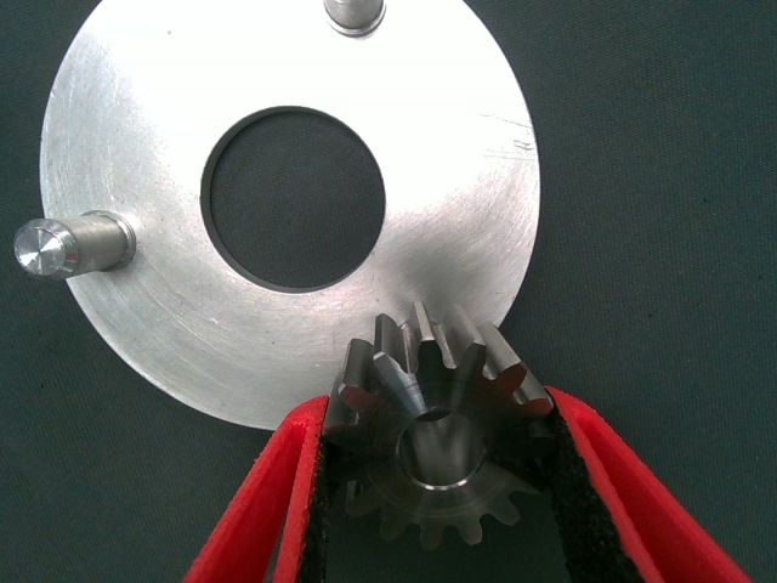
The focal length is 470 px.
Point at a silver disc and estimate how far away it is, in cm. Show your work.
Location: (158, 78)
Opposite edges: (46, 214), (537, 214)
Size in the image = 537 - 46 = 491 px
Real size ≈ 13.2 cm
Distance from the camera = focal length × real size / size in the image = 470 × 13.2 / 491 = 12.6 cm
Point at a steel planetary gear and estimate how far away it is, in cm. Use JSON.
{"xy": [438, 409], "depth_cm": 7.9}
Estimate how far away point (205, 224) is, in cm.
12.7
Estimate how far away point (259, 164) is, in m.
0.13
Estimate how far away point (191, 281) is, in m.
0.13
